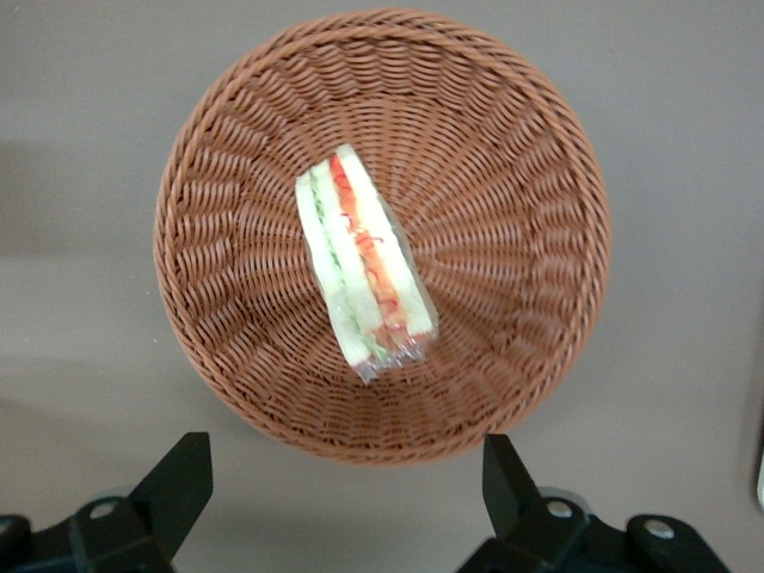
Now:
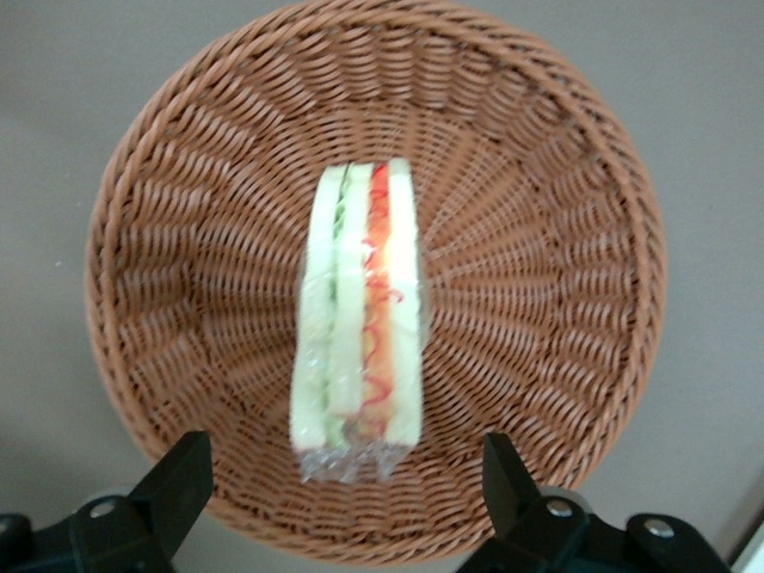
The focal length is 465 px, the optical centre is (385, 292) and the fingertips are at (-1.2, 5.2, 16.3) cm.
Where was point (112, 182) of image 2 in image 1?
[161, 261]
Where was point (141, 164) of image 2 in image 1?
[173, 241]
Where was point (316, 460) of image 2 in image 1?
[369, 369]
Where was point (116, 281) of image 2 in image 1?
[196, 327]
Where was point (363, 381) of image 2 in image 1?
[377, 304]
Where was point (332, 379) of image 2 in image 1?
[355, 311]
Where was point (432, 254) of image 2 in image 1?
[420, 210]
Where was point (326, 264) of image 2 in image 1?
[322, 242]
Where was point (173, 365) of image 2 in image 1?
[263, 371]
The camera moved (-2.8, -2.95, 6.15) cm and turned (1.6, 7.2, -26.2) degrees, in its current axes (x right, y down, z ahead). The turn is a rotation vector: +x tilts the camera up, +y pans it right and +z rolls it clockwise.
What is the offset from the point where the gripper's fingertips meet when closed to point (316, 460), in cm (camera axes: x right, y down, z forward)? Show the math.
Match in image 1: (369, 369)
Lens distortion: small
Corrected for the turn = (369, 369) rotated by (-1.6, -7.2, 26.2) degrees = (276, 355)
Disparity in y = 355 - 460 = -105 px
Pixels from centre = 355 - 292 = 63 px
Depth = (focal length · move down - pixels from centre · move ahead) / disparity = (465 · (-2.95) - 63 · 6.15) / (-105) = (-1371.75 - 387.45) / (-105) = -1759.2 / (-105) = 16.8 cm
Right of the camera = (x - centre x) · depth / focal length = (316 - 385) · 16.8 / 465 = -2.5 cm
Down from the camera = (y - centre y) · depth / focal length = (460 - 292) · 16.8 / 465 = 6.1 cm
From the fingertips = (right, down, depth) - fingertips = (-2.5, 6.1, 16.8) - (-1.2, 5.2, 16.3) = (-1.3, 0.9, 0.5) cm
Would closing now pinch that exact spot? yes
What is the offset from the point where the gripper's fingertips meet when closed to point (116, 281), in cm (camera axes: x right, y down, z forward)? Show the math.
Match in image 1: (196, 327)
Lens distortion: small
Corrected for the turn = (196, 327) rotated by (-1.6, -7.2, 26.2) degrees = (127, 236)
Disparity in y = 236 - 281 = -45 px
Pixels from centre = 236 - 292 = -56 px
Depth = (focal length · move down - pixels from centre · move ahead) / disparity = (465 · (-2.95) - (-56) · 6.15) / (-45) = (-1371.75 - (-344.4)) / (-45) = -1027.35 / (-45) = 22.8 cm
Right of the camera ≈ -13.3 cm
Down from the camera ≈ -0.6 cm
From the fingertips = (right, down, depth) - fingertips = (-13.3, -0.6, 22.8) - (-1.2, 5.2, 16.3) = (-12.1, -5.8, 6.5) cm
Would closing now pinch that exact spot? no
